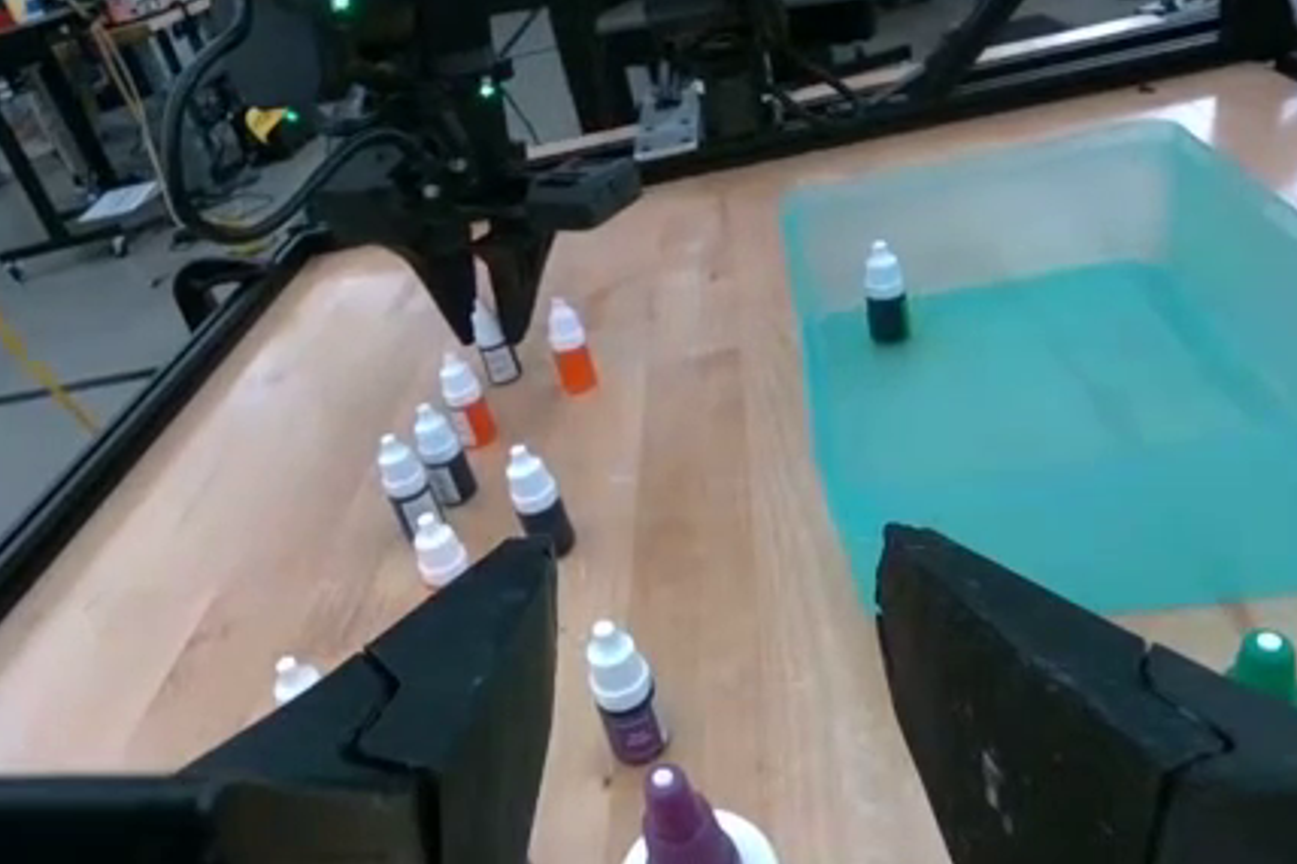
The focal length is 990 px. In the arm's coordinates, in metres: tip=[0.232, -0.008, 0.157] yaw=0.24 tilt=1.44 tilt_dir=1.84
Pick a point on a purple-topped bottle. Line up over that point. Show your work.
Purple-topped bottle: at (686, 844)
Spot straight below the gripper: below the picture
Offset right in the picture ≈ -0.013 m
Offset up in the picture ≈ 0.008 m
Picture right, in the arm's axes = (cos(yaw), sin(yaw)) = (cos(0.24), sin(0.24)) = (0.971, 0.238)
Picture up, in the arm's axes = (-sin(yaw), cos(yaw)) = (-0.238, 0.971)
Move = offset right * picture right + offset up * picture up = -0.013 * (0.971, 0.238) + 0.008 * (-0.238, 0.971) = (-0.015, 0.005) m
New position = tip + move = (0.232, -0.008) + (-0.015, 0.005) = (0.217, -0.003) m
Length of the move = sqrt((-0.015)^2 + 0.005^2) = 0.016 m
Lined up already (within 0.02 m)? 0.016 < 0.02, so yes
